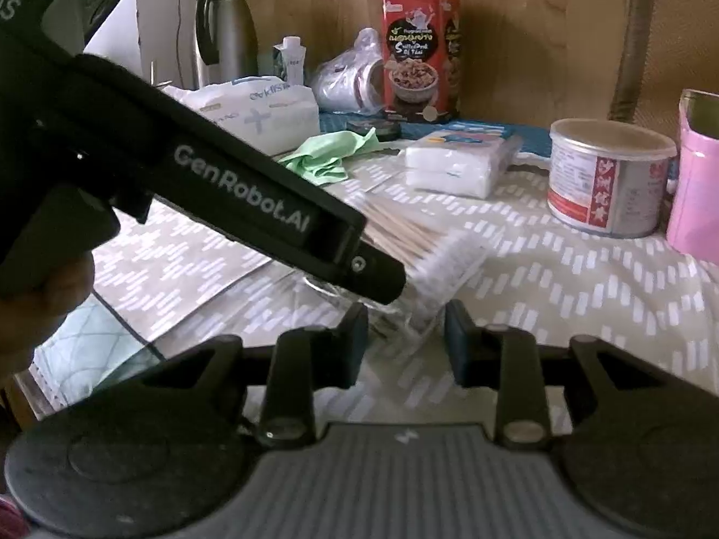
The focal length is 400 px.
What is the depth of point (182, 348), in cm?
14.8
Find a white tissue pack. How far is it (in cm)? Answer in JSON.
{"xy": [461, 159], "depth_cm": 26.2}
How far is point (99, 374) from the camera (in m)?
0.127
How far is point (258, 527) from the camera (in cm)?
3.6
